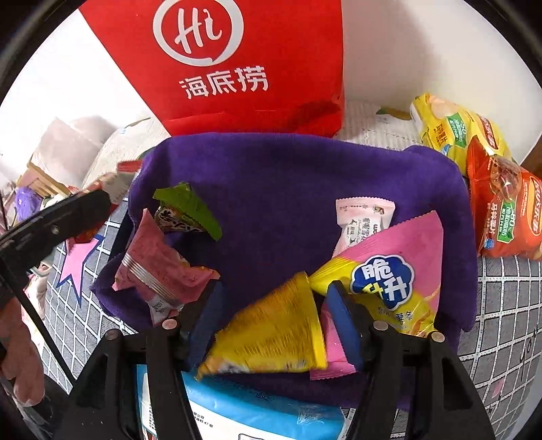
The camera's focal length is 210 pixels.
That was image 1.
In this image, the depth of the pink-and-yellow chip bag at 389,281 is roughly 4.0 inches.
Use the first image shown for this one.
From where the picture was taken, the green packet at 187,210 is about 6.3 inches away.
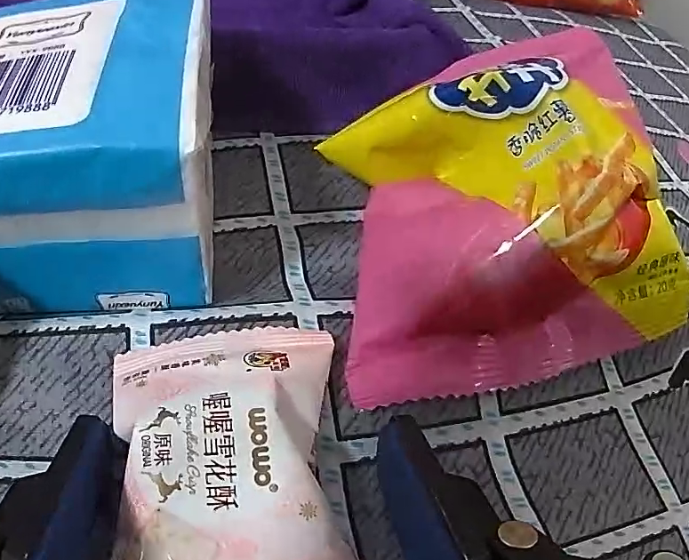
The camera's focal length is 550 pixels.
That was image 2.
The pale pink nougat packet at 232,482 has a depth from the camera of 3.8 inches.
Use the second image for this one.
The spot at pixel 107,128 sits 3.9 inches from the camera.
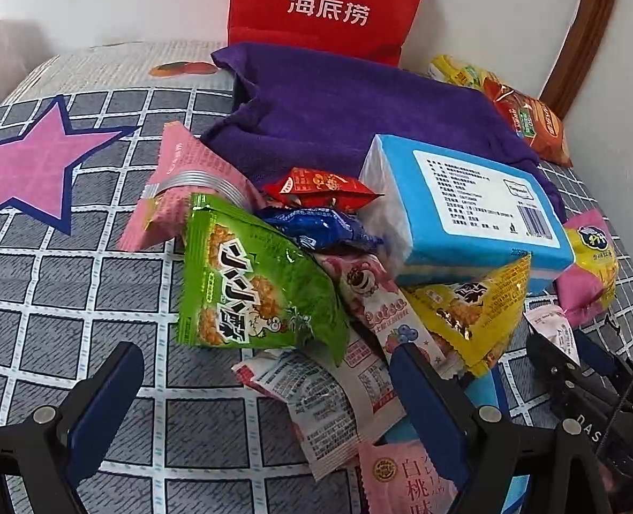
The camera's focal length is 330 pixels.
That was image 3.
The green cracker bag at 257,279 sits 5.2 inches from the camera.
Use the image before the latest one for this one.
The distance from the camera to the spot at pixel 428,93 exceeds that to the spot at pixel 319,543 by 1.7 inches.
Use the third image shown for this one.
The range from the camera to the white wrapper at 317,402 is 5.0 inches.
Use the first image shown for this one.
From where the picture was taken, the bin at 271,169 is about 7.8 inches away.
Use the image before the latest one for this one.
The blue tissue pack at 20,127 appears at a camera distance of 3.8 inches.
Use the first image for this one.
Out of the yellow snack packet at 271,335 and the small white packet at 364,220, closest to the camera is the yellow snack packet.
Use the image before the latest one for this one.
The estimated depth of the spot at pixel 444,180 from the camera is 5.6 inches.
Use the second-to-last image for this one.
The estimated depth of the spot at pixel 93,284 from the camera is 4.9 inches.
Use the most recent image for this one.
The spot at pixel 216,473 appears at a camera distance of 4.5 inches.
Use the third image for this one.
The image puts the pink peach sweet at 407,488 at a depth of 4.4 inches.
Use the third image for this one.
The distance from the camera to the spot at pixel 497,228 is 6.8 inches.
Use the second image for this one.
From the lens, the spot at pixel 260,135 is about 7.6 inches away.
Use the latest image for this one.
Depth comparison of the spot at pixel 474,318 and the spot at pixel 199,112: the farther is the spot at pixel 199,112.
